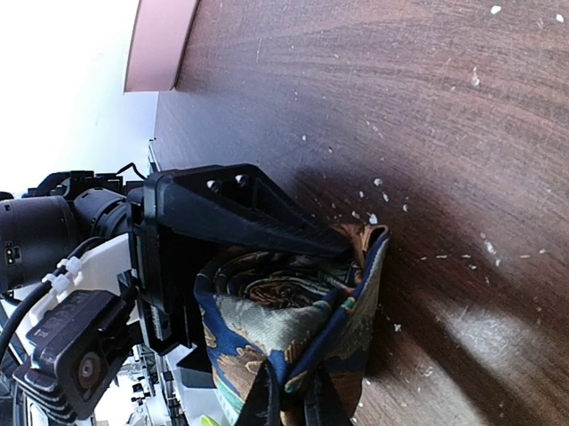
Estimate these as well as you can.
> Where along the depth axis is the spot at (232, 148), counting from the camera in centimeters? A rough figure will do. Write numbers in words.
Twenty-four centimetres.
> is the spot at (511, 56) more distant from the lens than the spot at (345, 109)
No.
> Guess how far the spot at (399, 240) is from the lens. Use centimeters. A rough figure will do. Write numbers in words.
Eleven centimetres.
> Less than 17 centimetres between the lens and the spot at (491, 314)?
Yes.
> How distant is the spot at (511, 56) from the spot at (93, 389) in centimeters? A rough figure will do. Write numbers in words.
Eighteen centimetres.
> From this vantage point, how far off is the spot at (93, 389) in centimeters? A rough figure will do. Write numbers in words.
Eight centimetres.
